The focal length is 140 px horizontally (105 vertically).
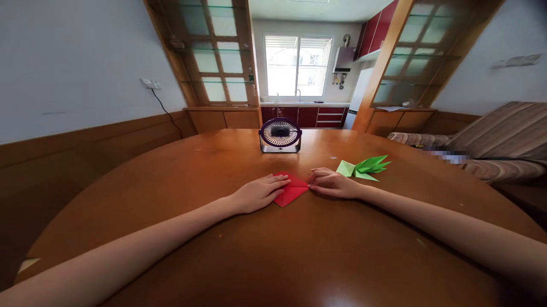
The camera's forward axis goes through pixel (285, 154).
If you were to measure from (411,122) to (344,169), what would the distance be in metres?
2.200

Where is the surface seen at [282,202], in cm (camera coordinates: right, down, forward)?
(-0.7, 14.1, 29.9)

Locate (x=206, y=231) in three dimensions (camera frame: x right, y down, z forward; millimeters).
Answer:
(-135, 172, 230)

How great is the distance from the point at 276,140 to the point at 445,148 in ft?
7.266

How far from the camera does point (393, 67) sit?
159.5cm

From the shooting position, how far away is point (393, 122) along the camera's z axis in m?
1.830

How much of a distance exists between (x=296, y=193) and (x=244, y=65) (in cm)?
197.2

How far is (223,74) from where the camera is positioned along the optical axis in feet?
5.417

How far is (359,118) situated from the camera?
1918 mm

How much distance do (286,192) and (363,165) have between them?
0.271 meters

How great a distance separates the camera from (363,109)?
186.5 centimetres

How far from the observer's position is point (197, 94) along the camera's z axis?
174.5cm

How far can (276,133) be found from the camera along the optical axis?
0.525 m

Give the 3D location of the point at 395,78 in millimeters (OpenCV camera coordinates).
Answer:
(1378, -1269, 1710)

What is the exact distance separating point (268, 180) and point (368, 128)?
2.028 metres

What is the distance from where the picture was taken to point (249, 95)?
177.4 cm

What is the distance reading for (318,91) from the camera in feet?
10.544
